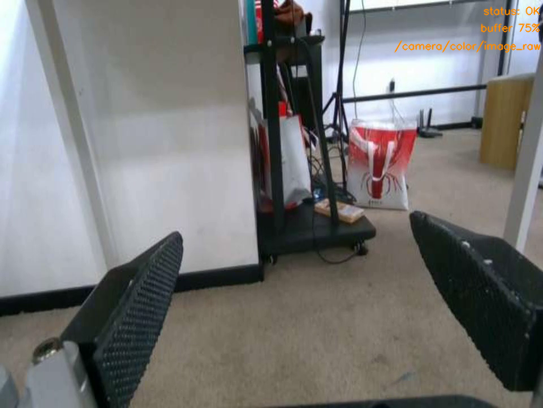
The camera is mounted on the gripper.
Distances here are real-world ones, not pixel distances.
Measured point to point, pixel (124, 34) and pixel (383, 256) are ninety-six centimetres apart.
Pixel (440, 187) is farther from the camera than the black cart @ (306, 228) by forty-nine centimetres.
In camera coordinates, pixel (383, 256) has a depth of ninety-nine centimetres.
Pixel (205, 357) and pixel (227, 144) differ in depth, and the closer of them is pixel (205, 357).
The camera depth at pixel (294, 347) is sixty-eight centimetres.
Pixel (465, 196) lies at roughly one hundred forty centimetres from the camera.
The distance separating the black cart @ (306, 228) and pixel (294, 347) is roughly forty-two centimetres.
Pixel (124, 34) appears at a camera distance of seventy-one centimetres.
